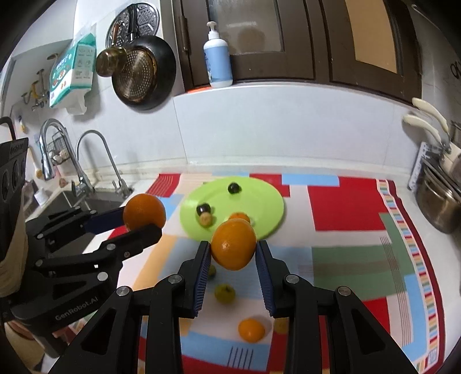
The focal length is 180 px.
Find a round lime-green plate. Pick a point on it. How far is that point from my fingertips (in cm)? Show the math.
Where the fingertips would meet: pixel (234, 246), depth ~ 12.9 cm
Round lime-green plate: pixel (258, 199), depth ~ 39.5 cm
Forward = object depth - fingertip depth = 39.5 - 12.9 = 26.6 cm
Right of the fingertips ~ 5.5 cm
Down from the fingertips ~ -3.4 cm
Straight-line distance = sqrt(forward**2 + right**2 + down**2) = sqrt(26.6**2 + 5.5**2 + (-3.4)**2) = 27.4 cm
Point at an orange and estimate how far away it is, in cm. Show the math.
Pixel: (234, 238)
Opposite edges: (219, 264), (248, 222)
Apparent size = sqrt((248 - 219)**2 + (264 - 222)**2) = 51 px
Physical size ~ 3.4 cm
Distance from the camera = focal length * physical size / apparent size = 180 * 3.4 / 51 = 12.0 cm
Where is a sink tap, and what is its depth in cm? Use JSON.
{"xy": [83, 187], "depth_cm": 55.0}
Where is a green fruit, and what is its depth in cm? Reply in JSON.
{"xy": [224, 292], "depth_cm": 21.5}
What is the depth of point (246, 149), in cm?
45.2
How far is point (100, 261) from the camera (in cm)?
8.0
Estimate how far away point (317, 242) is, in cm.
28.6
